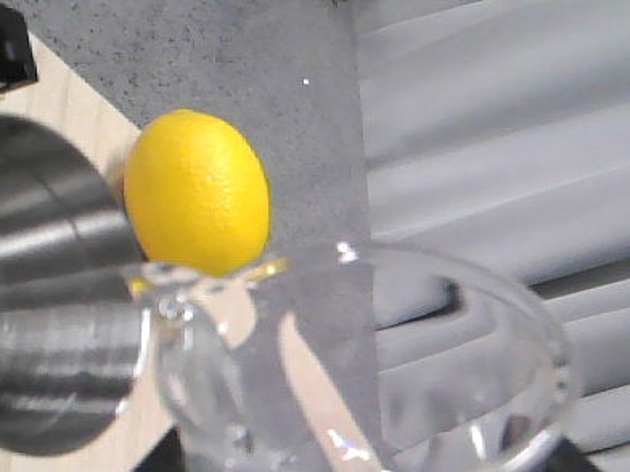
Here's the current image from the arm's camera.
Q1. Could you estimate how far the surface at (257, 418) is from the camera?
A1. 108 millimeters.

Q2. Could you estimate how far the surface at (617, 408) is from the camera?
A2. 576 millimeters.

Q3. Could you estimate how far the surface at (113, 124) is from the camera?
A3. 388 millimeters.

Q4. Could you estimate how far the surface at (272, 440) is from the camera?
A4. 109 millimeters.

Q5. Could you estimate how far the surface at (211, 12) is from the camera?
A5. 575 millimeters.

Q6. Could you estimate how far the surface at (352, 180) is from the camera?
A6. 768 millimeters.

